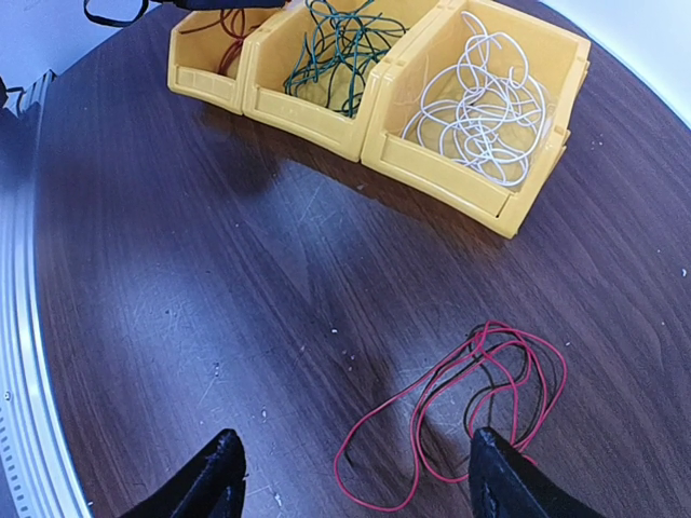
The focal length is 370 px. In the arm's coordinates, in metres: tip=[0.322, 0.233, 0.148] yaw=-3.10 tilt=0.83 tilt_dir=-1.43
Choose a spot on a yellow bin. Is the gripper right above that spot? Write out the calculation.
Yellow bin: at (557, 53)
Where the gripper would land: (381, 428)
Offset right in the image ≈ 0.164 m
Offset up in the image ≈ 0.258 m
Image right, in the arm's axes = (cos(yaw), sin(yaw)) = (cos(-3.10), sin(-3.10)) = (-0.999, -0.042)
Image up, in the arm's axes = (-sin(yaw), cos(yaw)) = (0.042, -0.999)
Move = offset right × image right + offset up × image up = 0.164 × (-0.999, -0.042) + 0.258 × (0.042, -0.999) = (-0.153, -0.265) m
Target = tip + move = (0.322, 0.233) + (-0.153, -0.265) = (0.169, -0.032) m
Length of the move = √((-0.153)² + (-0.265)²) = 0.306 m
Lined up (within 0.02 m)? 0.306 ≥ 0.02, so no
